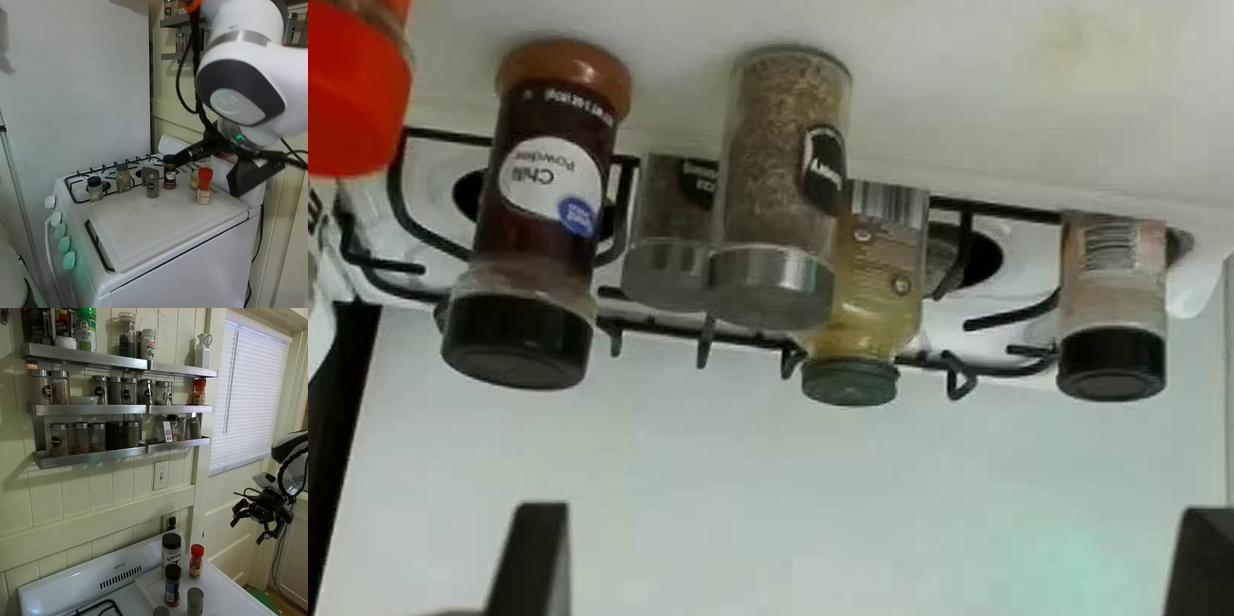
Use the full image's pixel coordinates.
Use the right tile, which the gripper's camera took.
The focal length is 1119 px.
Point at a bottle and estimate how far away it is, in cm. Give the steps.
Location: (532, 224)
Edge pixels: (506, 385), (563, 36)
Size in the image = sqrt((563 - 506)^2 + (385 - 36)^2) = 354 px
True size: about 12.1 cm
Depth = focal length * true size / size in the image = 1119 * 12.1 / 354 = 38.2 cm
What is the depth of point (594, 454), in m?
0.80
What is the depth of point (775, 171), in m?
0.36
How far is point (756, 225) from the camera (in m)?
0.36
